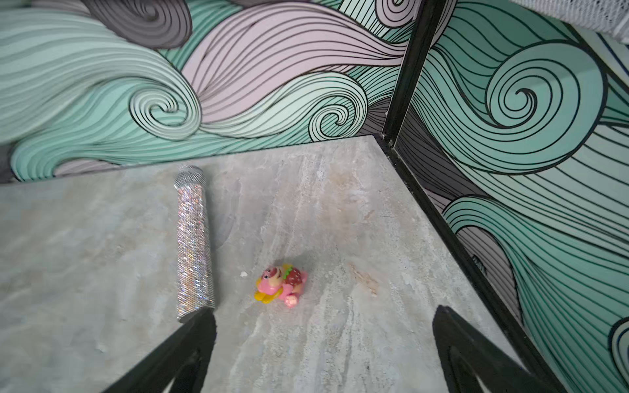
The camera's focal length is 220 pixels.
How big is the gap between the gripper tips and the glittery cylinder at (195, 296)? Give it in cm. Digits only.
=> 22.6
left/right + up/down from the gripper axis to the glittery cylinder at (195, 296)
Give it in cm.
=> left: 14.4, down: 12.8
